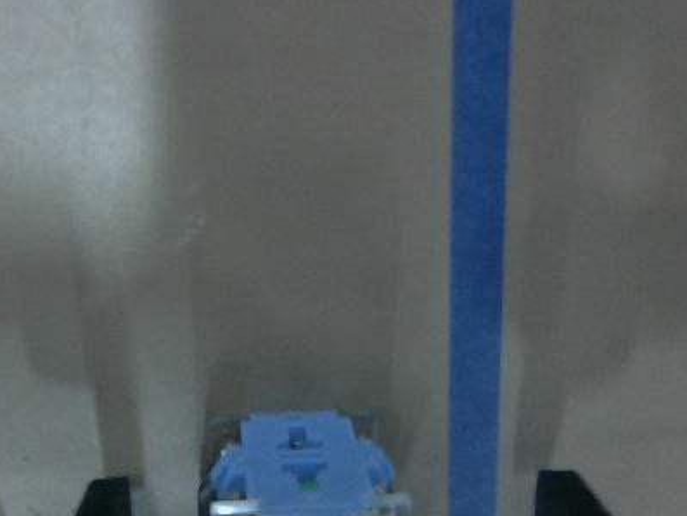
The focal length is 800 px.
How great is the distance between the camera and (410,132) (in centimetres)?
14.0

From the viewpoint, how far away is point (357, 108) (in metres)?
0.14

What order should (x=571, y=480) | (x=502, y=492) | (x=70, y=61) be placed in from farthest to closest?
(x=502, y=492), (x=571, y=480), (x=70, y=61)

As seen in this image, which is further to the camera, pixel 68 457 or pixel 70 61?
pixel 68 457

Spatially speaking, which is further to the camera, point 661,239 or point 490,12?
point 661,239

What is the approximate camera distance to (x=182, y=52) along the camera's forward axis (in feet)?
0.42

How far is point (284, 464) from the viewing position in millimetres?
141

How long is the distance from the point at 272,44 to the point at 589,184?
0.06m

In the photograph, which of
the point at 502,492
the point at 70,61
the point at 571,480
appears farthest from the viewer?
the point at 502,492

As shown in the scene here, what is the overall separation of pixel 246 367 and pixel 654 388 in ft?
0.27

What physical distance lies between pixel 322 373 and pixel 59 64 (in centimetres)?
7.4

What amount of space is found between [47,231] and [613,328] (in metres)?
0.11

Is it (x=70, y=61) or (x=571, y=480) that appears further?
(x=571, y=480)

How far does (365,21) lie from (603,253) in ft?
0.21

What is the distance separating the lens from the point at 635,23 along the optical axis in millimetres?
139

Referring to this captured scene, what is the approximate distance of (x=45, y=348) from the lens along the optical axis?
5.63 inches

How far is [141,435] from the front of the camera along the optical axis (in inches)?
6.03

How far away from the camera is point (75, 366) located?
14.5 centimetres

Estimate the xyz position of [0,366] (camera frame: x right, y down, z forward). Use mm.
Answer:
(-63, 20, 143)

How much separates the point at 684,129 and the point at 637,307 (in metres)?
0.04

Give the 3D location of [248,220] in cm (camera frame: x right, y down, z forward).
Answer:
(-1.7, -0.7, 14.1)

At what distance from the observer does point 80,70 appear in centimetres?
12.6

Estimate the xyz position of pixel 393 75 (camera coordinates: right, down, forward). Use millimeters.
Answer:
(8, -31, 135)
